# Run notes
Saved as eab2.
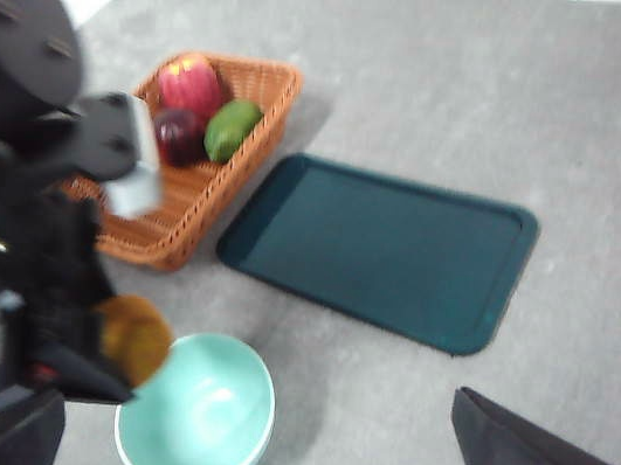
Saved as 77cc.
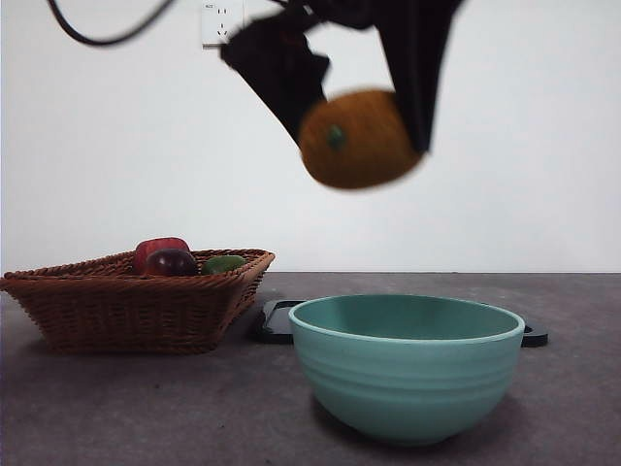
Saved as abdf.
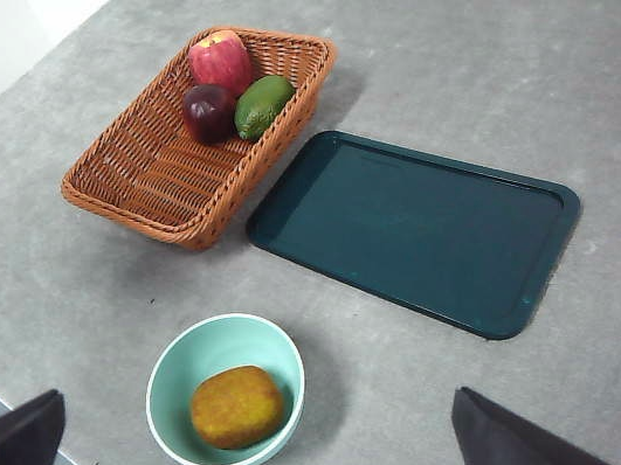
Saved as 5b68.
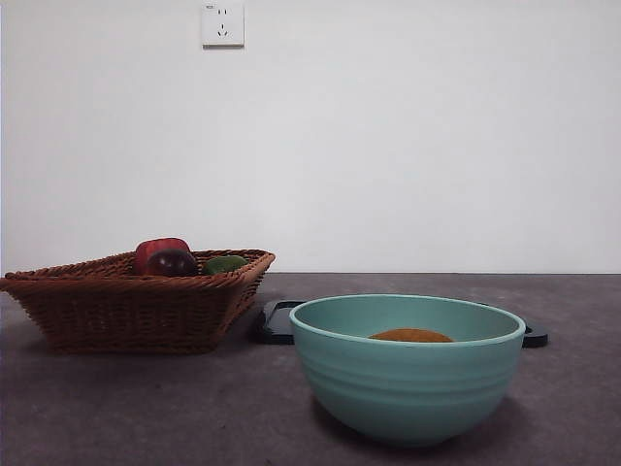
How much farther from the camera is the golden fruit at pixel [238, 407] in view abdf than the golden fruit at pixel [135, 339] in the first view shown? 82 mm
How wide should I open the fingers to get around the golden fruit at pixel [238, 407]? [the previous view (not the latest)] around 69 mm
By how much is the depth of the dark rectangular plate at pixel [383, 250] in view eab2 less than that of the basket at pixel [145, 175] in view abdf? 116 mm
